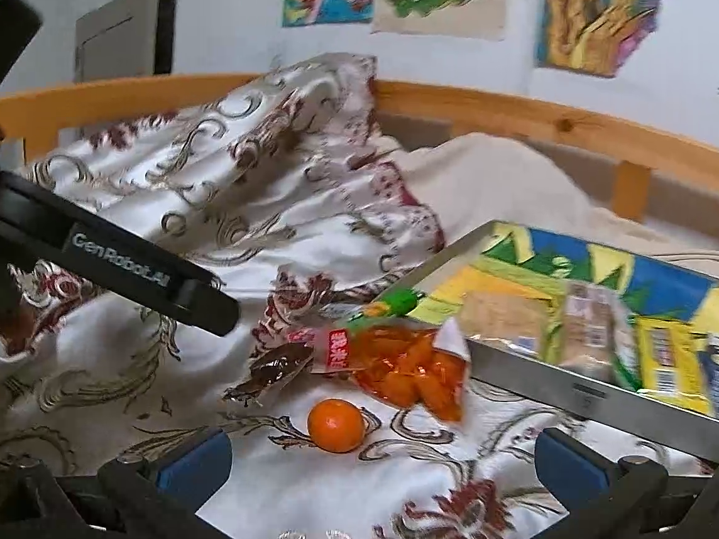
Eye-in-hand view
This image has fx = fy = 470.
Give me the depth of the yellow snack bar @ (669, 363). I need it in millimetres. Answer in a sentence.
It's 309 millimeters away.
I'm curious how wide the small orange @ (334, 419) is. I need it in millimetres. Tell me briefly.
Somewhere near 33 millimeters.
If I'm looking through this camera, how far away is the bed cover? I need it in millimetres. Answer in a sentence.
It's roughly 539 millimeters from the lens.
